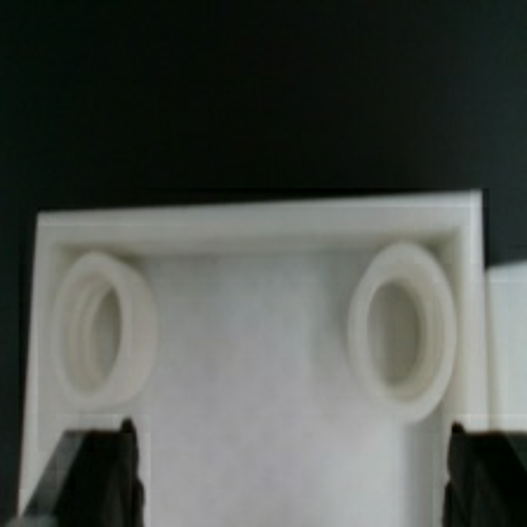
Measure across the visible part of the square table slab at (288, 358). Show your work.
Real size ≈ 16.4 cm
Endpoints: (29, 358), (485, 358)
Size in pixels = 485 - 29 = 456 px
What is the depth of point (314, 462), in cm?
15.1
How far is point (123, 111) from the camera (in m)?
0.177
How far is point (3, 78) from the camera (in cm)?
18.8
